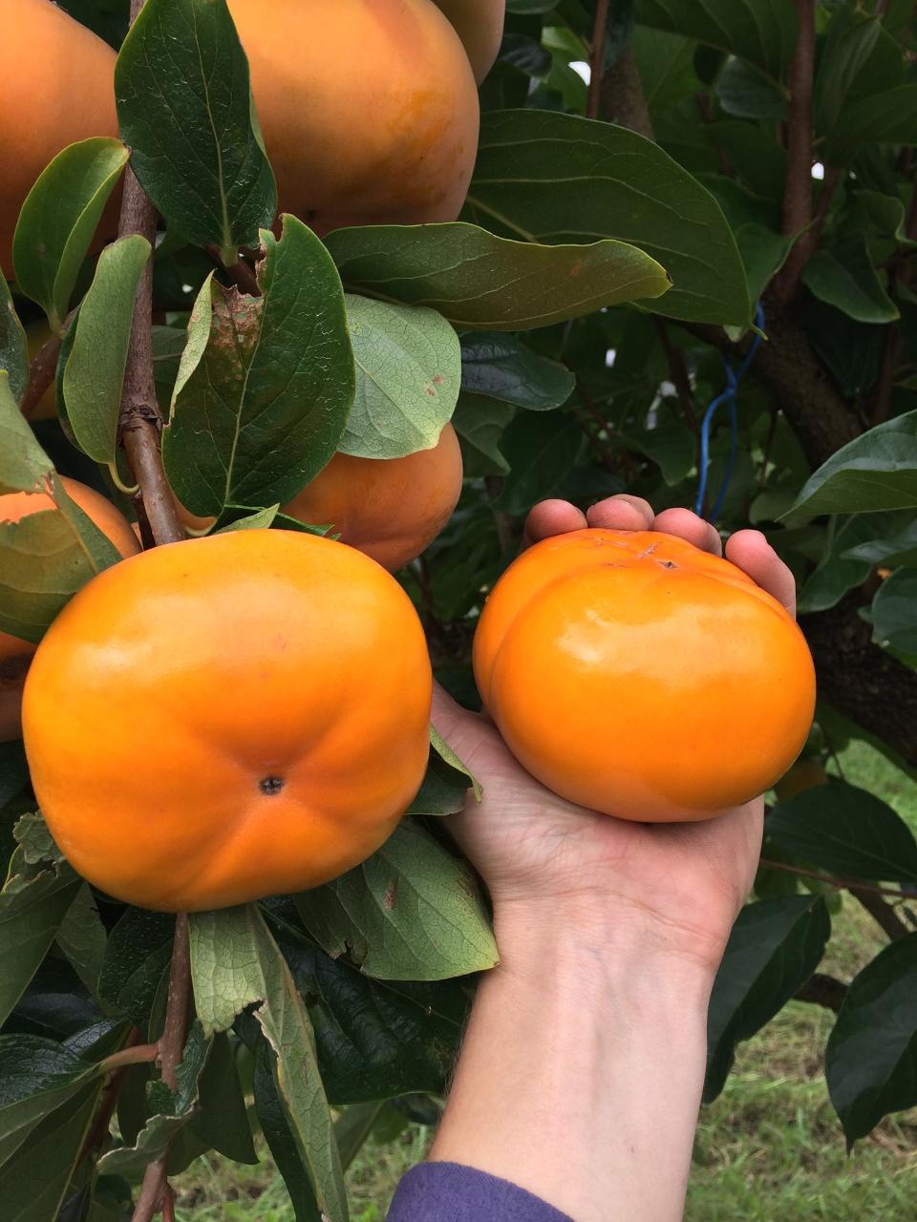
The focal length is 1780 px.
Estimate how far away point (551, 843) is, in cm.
72.1
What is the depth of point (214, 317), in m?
0.54
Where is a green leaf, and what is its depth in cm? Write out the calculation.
Location: (492, 274)
Opposite edges: (335, 262), (665, 288)
Apparent size = √((665 − 335)² + (288 − 262)²) = 331 px
Physical size ≈ 11.0 cm
Distance from the camera = focal length × physical size / apparent size = 1780 × 11.0 / 331 = 59.2 cm
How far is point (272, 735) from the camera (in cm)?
49.5
